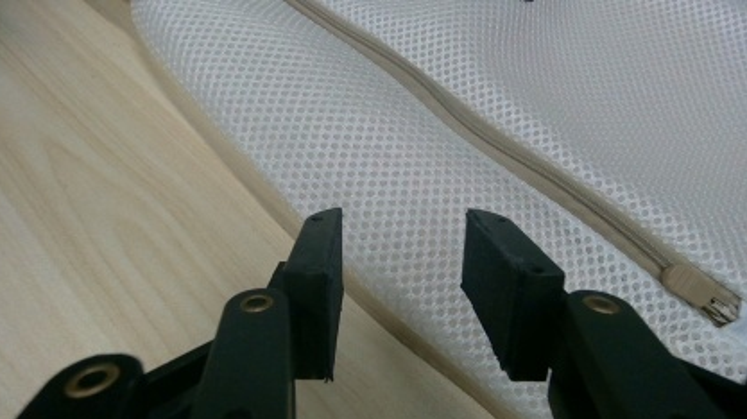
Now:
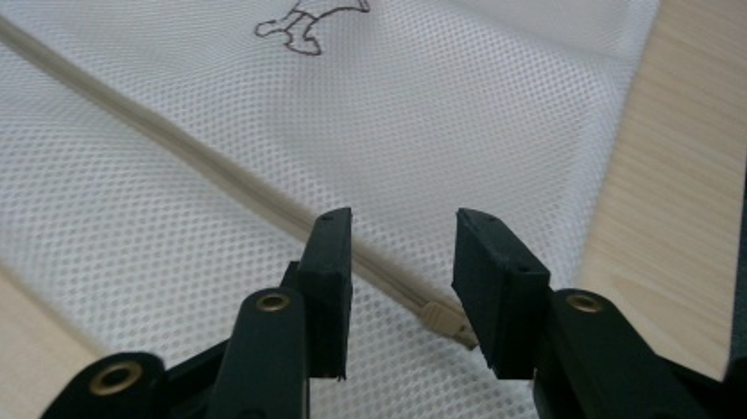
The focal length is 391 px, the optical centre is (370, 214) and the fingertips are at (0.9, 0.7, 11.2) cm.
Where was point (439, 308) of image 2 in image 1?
[691, 273]
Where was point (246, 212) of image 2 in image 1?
[458, 139]
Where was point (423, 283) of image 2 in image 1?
[664, 244]
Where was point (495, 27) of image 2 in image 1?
out of view
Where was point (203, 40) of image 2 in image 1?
out of view
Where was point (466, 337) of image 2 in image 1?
[715, 312]
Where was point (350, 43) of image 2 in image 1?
out of view
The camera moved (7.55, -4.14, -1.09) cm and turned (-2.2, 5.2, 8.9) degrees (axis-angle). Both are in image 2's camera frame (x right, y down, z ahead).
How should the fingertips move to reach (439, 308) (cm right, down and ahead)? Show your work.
Match in image 1: (691, 273)
Lens distortion: small
Corrected for the turn = (691, 273) rotated by (2.2, -5.2, -8.9) degrees = (639, 210)
Shift in x = 639 - 439 = 200 px
Pixels from centre = 639 - 370 = 269 px
Depth = (focal length * move right - pixels from centre * move ahead) / shift = (391 * 7.55 - 269 * (-1.09)) / 200 = (2952.05 - (-293.21)) / 200 = 3245.26 / 200 = 16.2 cm
Right of the camera = (x - centre x) * depth / focal length = (439 - 370) * 16.2 / 391 = 2.9 cm
Down from the camera = (y - centre y) * depth / focal length = (308 - 214) * 16.2 / 391 = 3.9 cm
From the fingertips = (right, down, depth) - fingertips = (2.9, 3.9, 16.2) - (0.9, 0.7, 11.2) = (2.0, 3.2, 5.0) cm
Between the fingers? no
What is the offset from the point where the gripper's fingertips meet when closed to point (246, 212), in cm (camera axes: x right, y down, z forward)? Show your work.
Match in image 1: (458, 139)
Lens distortion: small
Corrected for the turn = (458, 139) rotated by (2.2, -5.2, -8.9) degrees = (408, 115)
Shift in x = 408 - 246 = 162 px
Pixels from centre = 408 - 370 = 38 px
Depth = (focal length * move right - pixels from centre * move ahead) / shift = (391 * 7.55 - 38 * (-1.09)) / 162 = (2952.05 - (-41.42)) / 162 = 2993.47 / 162 = 18.5 cm
Right of the camera = (x - centre x) * depth / focal length = (246 - 370) * 18.5 / 391 = -5.9 cm
Down from the camera = (y - centre y) * depth / focal length = (212 - 214) * 18.5 / 391 = -0.1 cm
From the fingertips = (right, down, depth) - fingertips = (-5.9, -0.1, 18.5) - (0.9, 0.7, 11.2) = (-6.8, -0.8, 7.3) cm
Between the fingers? no
